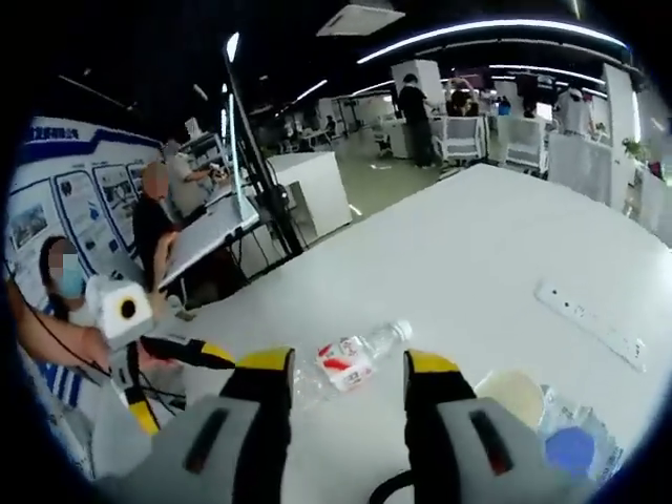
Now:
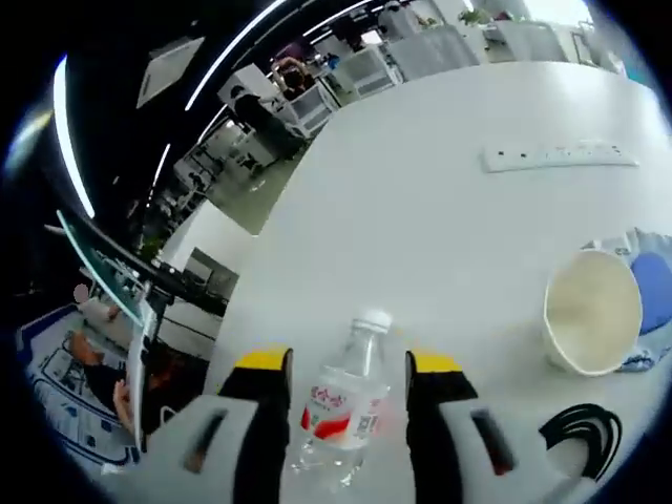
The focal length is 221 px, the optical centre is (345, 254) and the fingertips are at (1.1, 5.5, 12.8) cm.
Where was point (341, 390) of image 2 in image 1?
[358, 349]
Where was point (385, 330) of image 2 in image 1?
[404, 338]
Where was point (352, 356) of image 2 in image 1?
[375, 338]
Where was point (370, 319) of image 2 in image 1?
[400, 326]
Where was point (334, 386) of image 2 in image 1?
[356, 345]
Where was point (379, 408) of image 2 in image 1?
[365, 377]
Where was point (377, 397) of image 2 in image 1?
[371, 369]
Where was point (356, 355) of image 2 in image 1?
[378, 338]
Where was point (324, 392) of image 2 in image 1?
[349, 344]
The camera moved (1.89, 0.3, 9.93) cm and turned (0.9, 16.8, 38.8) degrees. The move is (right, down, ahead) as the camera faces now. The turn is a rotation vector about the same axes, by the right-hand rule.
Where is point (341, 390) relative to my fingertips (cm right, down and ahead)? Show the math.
Same point in image 1: (358, 349)
Lens distortion: too large to triangulate
Depth by eye: about 13.4 cm
Right of the camera: about -0.3 cm
Down from the camera: about 9.5 cm
From the fingertips = (right, down, depth) - fingertips = (-0.3, 9.5, 13.4) - (1.1, 5.5, 12.8) = (-1.4, 4.0, 0.6) cm
Between the fingers? no
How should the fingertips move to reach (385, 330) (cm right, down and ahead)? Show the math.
Same point in image 1: (404, 338)
Lens distortion: small
Without the rotation = (404, 338) rotated by (-0.9, -16.8, -38.8) degrees = (381, 304)
Shift in y = 304 - 330 = -26 px
Pixels from centre = 304 - 254 = 50 px
Depth = (focal length * move down - pixels from centre * move ahead) / shift = (221 * 0.3 - 50 * 9.93) / (-26) = (66.3 - 496.5) / (-26) = -430.2 / (-26) = 16.5 cm
Right of the camera: about 3.1 cm
Down from the camera: about 5.9 cm
From the fingertips = (right, down, depth) - fingertips = (3.1, 5.9, 16.5) - (1.1, 5.5, 12.8) = (2.0, 0.4, 3.7) cm
Between the fingers? no
